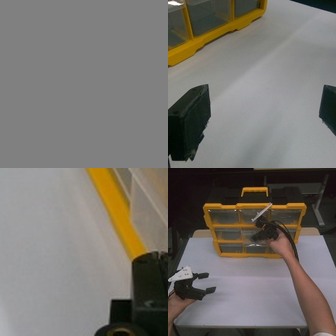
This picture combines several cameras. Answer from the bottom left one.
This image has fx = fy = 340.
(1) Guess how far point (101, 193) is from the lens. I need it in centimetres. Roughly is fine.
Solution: 30 centimetres
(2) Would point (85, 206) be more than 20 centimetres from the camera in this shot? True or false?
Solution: true
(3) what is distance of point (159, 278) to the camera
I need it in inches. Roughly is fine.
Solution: 4 inches
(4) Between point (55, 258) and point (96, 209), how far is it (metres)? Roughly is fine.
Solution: 0.06 metres
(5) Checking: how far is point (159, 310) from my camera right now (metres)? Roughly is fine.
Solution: 0.08 metres
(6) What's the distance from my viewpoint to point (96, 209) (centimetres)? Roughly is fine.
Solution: 32 centimetres
